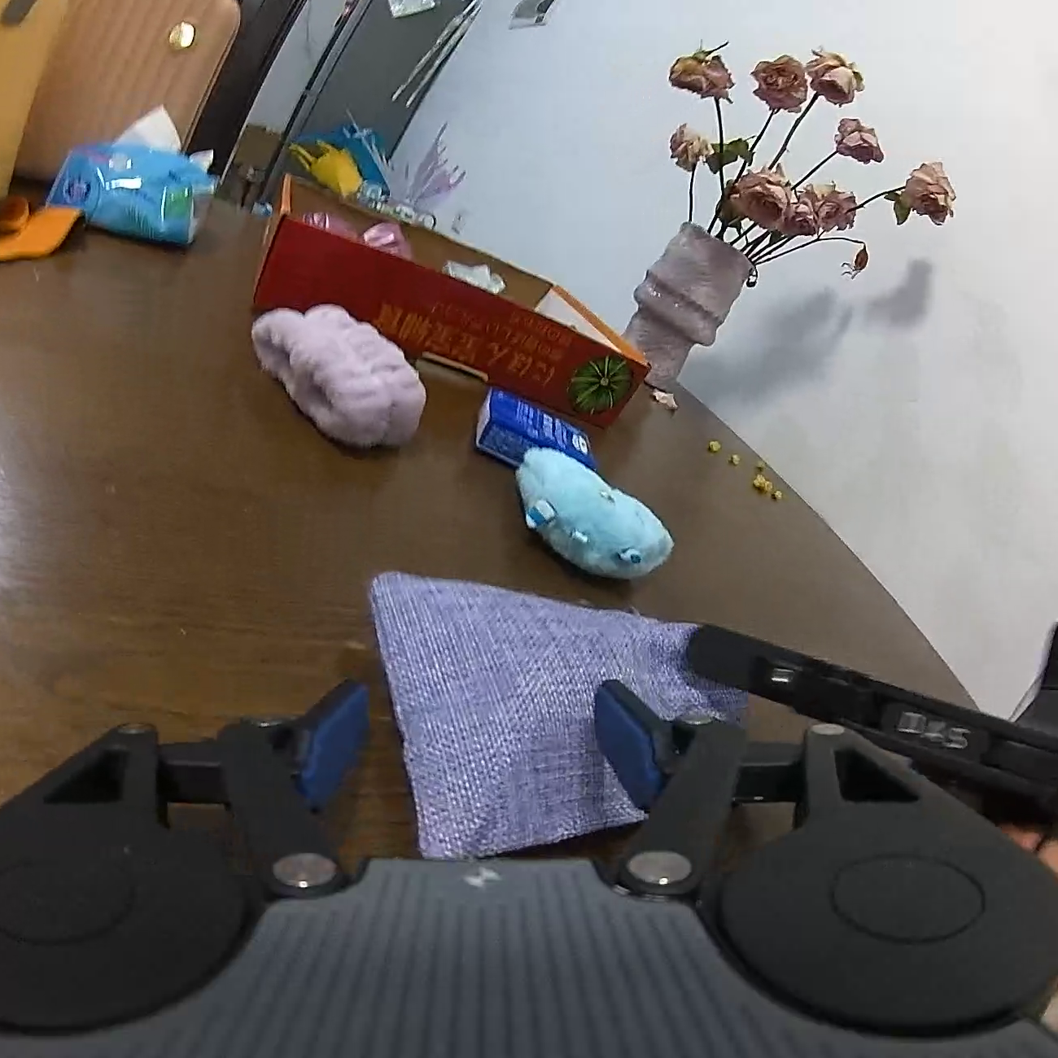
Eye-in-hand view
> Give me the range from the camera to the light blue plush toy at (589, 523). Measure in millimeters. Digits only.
293
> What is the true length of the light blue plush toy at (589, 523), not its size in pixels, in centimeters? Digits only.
8.8
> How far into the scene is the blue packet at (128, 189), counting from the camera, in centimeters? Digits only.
35.3
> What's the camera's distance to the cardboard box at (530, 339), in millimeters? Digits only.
457
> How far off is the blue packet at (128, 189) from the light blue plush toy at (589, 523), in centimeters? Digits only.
42.7
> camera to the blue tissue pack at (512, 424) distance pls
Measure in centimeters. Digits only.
36.1
